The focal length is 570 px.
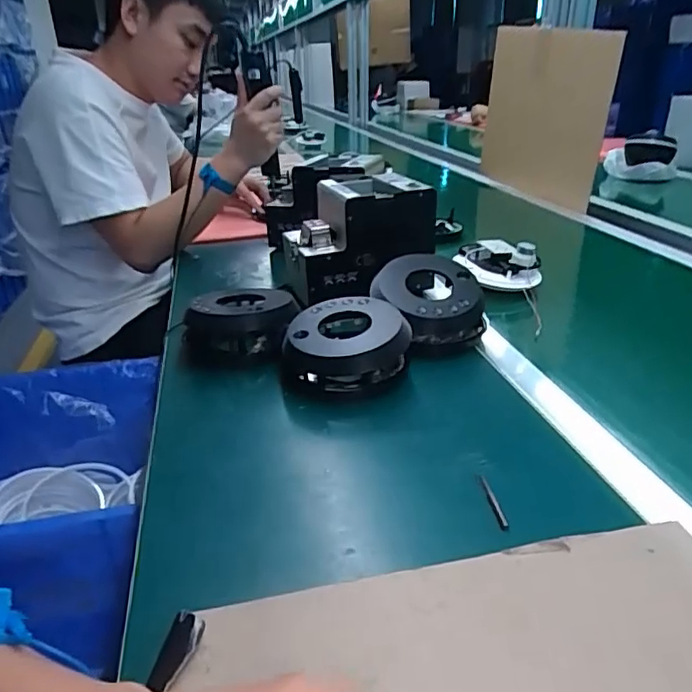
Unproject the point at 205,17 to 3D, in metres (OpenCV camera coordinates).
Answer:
(-0.235, -0.548, 0.947)

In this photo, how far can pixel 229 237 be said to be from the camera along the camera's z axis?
1129 millimetres

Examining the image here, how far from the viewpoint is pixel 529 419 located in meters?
0.508

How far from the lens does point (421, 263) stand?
2.191ft

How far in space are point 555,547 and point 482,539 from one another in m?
0.046

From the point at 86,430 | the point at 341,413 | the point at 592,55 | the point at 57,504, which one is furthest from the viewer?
the point at 592,55

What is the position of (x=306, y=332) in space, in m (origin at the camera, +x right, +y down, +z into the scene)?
(-0.039, -0.014, 0.571)

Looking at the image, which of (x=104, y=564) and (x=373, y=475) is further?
(x=104, y=564)

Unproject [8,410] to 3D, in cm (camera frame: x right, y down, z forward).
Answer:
(-59.0, 11.2, 99.4)

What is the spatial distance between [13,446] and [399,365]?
80.6 centimetres

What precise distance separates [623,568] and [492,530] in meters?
0.083

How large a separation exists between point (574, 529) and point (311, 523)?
0.595 feet

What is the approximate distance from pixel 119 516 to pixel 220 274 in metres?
0.386

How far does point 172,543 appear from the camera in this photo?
15.34 inches

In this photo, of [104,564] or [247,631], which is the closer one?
[247,631]

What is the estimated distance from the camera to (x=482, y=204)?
146.0 centimetres

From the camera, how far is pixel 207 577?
362mm

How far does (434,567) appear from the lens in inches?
14.37

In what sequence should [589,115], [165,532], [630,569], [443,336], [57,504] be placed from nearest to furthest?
[630,569], [165,532], [443,336], [57,504], [589,115]

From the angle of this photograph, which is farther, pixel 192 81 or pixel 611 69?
pixel 611 69

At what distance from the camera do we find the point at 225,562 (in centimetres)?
37.5

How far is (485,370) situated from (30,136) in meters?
0.777

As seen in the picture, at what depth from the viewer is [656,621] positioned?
333 mm
